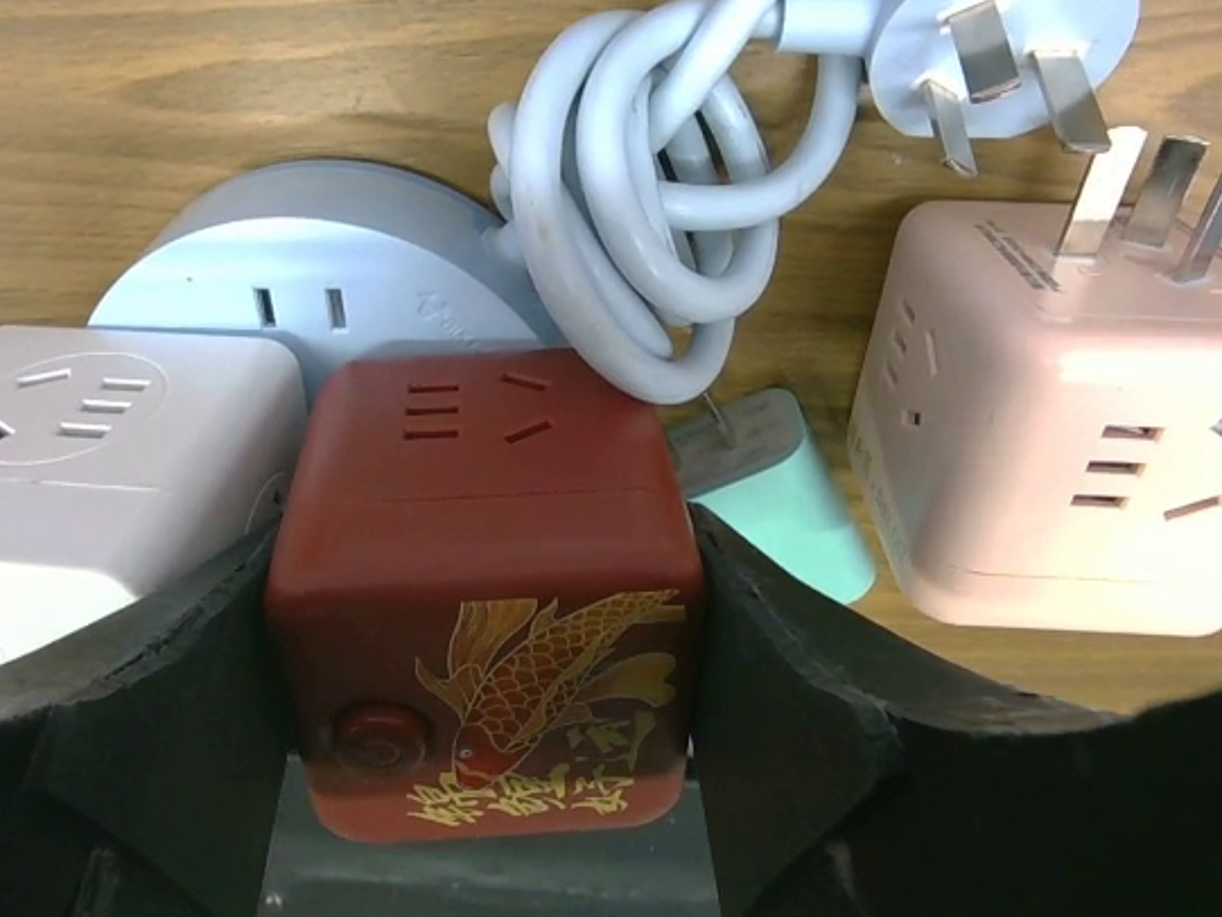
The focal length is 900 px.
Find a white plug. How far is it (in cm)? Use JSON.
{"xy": [1046, 437], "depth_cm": 12.9}
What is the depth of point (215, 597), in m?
0.11
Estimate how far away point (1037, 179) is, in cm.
16.4
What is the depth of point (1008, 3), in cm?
12.4
